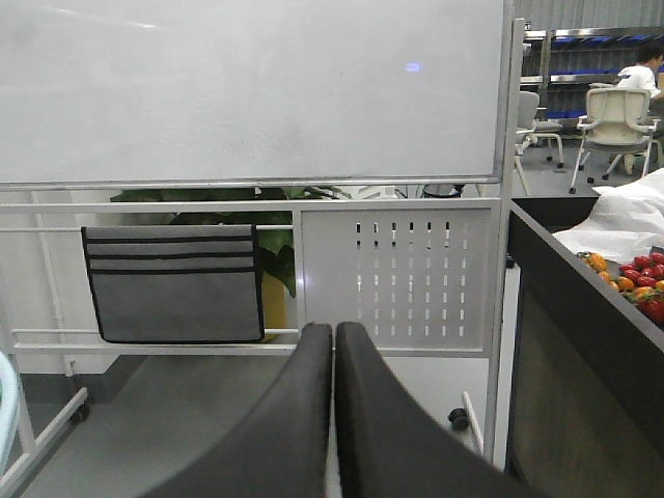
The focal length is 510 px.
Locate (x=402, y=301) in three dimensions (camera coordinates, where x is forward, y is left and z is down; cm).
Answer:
(118.9, -16.8, 15.4)

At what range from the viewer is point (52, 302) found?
161.2 cm

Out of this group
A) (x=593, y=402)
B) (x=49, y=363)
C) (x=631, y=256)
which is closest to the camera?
(x=593, y=402)

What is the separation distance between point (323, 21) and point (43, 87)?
60.6 cm

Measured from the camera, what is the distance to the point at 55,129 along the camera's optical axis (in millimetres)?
1120

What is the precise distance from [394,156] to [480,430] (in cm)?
85.3

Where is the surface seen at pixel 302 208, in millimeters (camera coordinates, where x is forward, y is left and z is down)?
(1131, 60, -59)

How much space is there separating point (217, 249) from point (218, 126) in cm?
27.4

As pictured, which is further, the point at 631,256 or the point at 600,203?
the point at 600,203

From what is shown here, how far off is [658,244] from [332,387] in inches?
42.66

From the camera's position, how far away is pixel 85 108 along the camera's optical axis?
110.1 cm

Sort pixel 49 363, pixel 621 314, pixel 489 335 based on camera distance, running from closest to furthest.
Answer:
pixel 621 314 < pixel 489 335 < pixel 49 363

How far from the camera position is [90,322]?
1.641 meters

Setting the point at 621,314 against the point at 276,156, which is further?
the point at 276,156

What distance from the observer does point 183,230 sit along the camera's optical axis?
45.62 inches

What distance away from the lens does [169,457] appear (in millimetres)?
1488

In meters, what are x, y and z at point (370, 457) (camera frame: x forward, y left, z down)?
(0.067, -0.005, 0.029)

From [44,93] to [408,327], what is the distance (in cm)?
94.9

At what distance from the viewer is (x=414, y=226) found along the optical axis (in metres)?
1.130

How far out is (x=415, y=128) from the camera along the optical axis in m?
1.068

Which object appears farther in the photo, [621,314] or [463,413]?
[463,413]

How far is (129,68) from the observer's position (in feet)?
3.513

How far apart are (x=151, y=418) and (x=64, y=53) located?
1130 millimetres
